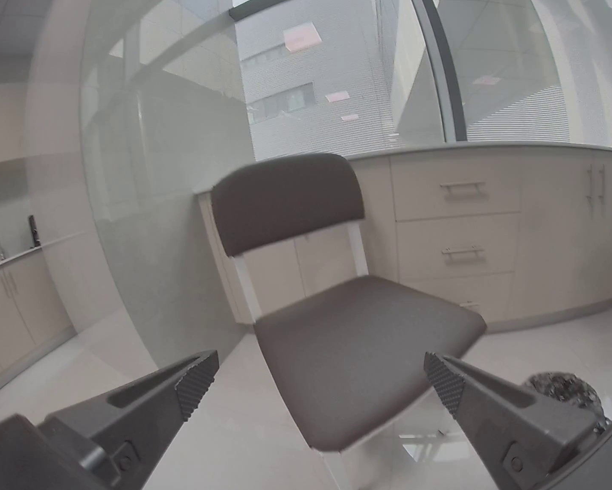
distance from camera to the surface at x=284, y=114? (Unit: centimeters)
~118.9 cm
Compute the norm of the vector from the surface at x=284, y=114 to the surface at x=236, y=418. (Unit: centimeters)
~150.4 cm
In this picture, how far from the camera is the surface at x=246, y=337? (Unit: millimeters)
~1139 mm
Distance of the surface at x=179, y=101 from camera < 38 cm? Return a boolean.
false
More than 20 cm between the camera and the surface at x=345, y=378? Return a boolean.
true
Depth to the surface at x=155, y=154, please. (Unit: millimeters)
~698 mm
